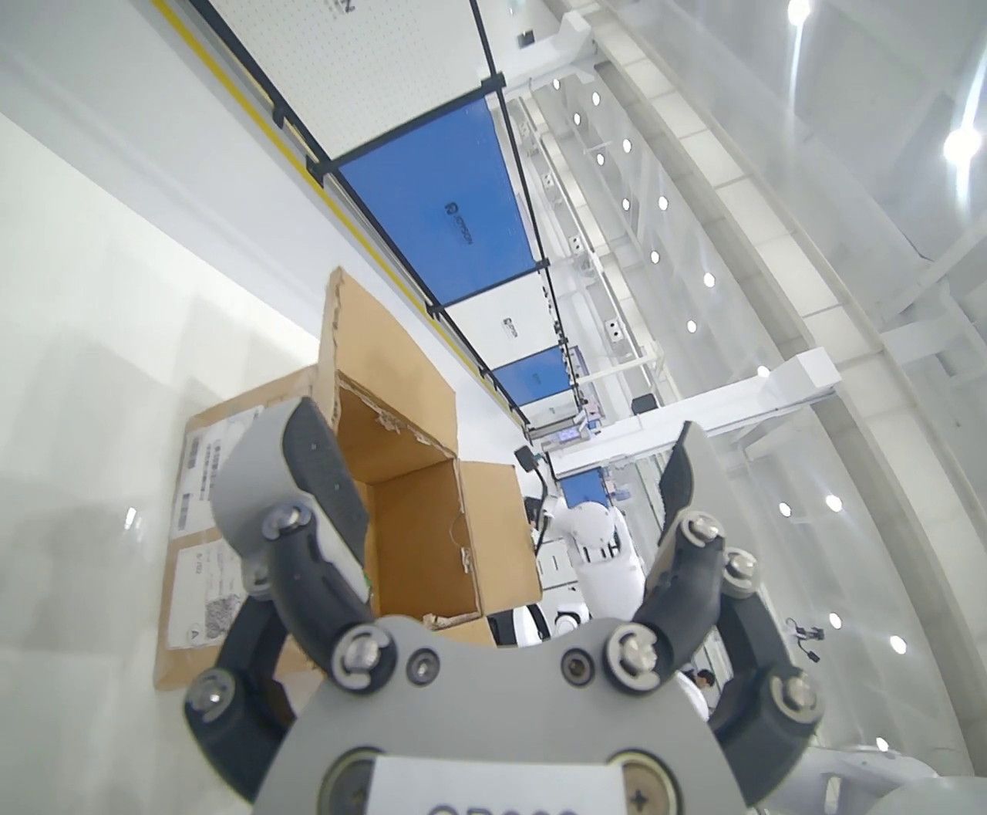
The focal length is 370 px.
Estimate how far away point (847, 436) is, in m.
4.332
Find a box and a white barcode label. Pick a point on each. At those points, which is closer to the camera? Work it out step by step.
Box: at (447, 547), depth ~ 50.4 cm
White barcode label: at (207, 595), depth ~ 27.4 cm
Compare the depths: 27.4 < 50.4
Closer to the camera: white barcode label
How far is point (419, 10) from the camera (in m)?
1.525
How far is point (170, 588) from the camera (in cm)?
28.4
